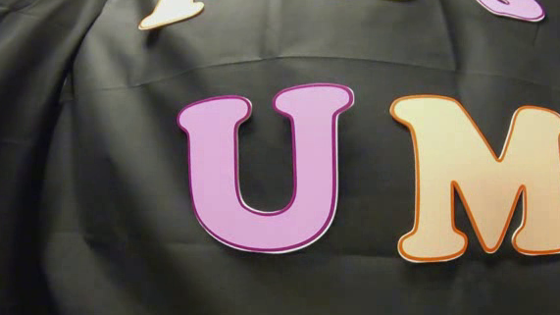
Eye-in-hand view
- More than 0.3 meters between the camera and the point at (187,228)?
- yes
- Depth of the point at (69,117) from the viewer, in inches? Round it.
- 27 inches
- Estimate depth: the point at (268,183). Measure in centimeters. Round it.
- 52 centimeters
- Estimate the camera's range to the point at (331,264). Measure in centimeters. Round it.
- 46 centimeters
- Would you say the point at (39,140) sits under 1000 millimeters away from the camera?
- yes
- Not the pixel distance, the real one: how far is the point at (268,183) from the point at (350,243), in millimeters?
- 173 millimeters
